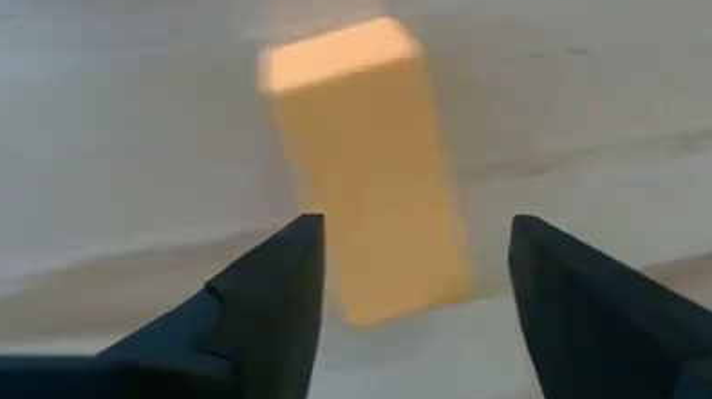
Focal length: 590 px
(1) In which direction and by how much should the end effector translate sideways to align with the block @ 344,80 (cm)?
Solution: left by 1.6 cm
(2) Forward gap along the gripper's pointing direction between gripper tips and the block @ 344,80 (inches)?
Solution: 0.3 in
